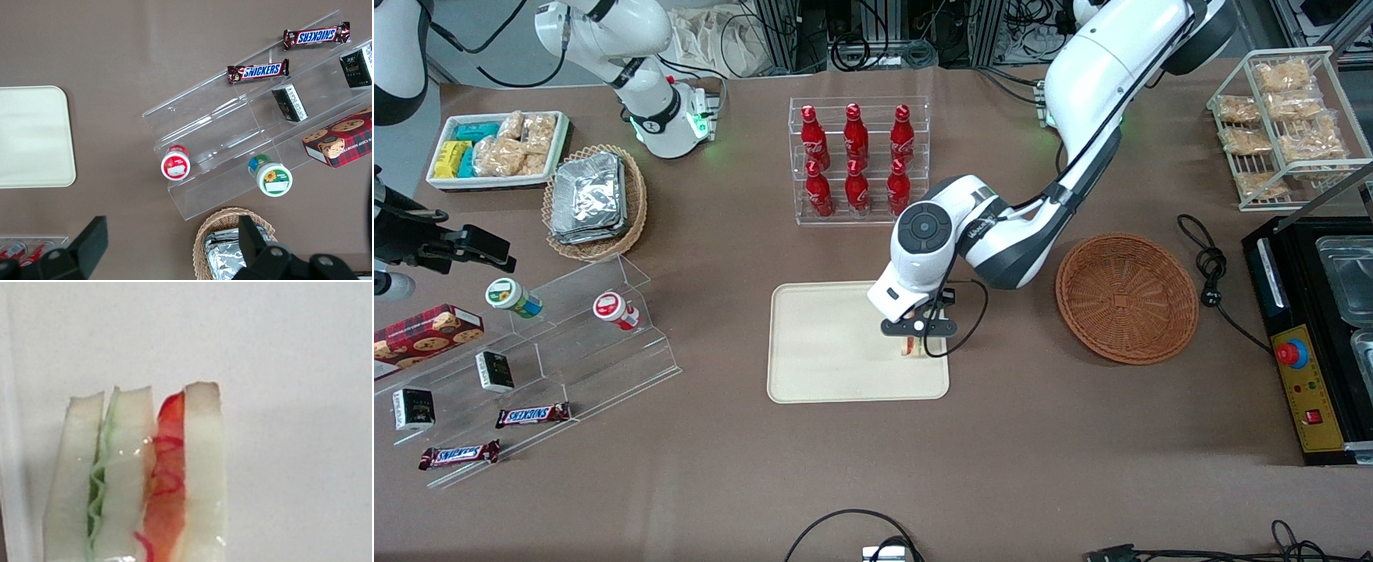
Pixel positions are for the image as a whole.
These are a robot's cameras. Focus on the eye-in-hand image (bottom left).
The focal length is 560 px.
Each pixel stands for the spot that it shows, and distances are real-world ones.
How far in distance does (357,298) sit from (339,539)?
11.4 centimetres

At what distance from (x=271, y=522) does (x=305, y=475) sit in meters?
0.028

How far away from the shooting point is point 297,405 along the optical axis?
10.60 inches

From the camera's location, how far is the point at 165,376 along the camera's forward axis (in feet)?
0.878

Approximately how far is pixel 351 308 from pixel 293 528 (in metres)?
0.106

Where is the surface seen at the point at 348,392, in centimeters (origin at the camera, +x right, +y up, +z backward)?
(7.6, 1.3, -26.9)

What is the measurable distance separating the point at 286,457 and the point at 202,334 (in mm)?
70

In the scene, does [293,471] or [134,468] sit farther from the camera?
[293,471]

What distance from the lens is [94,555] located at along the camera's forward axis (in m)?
0.130

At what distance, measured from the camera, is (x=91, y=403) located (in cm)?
17.1

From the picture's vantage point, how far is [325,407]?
269mm

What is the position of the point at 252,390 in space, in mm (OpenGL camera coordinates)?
(31, 14, -269)

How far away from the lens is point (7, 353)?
265mm

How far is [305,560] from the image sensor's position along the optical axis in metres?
0.273

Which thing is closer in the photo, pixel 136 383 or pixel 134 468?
pixel 134 468

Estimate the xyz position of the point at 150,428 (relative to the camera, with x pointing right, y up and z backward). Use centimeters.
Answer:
(-1.0, -0.2, -16.0)

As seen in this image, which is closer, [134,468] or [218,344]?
[134,468]

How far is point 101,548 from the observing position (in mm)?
131

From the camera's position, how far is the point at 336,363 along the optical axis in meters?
0.268

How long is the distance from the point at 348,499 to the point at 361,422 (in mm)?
37
